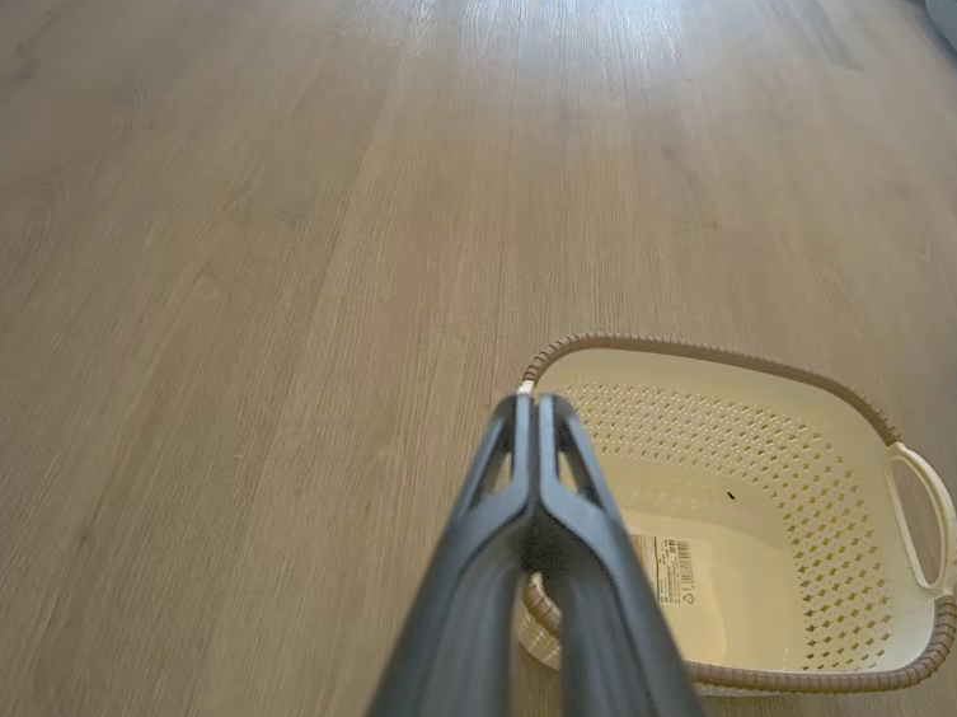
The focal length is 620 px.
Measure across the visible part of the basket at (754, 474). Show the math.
True span: about 25.9 cm
Edge pixels: (679, 343), (880, 690)
Span in pixels = sqrt((880 - 679)^2 + (690 - 343)^2) = 401 px
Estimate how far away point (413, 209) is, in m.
0.768
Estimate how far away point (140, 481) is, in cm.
50.6
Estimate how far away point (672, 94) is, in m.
1.071
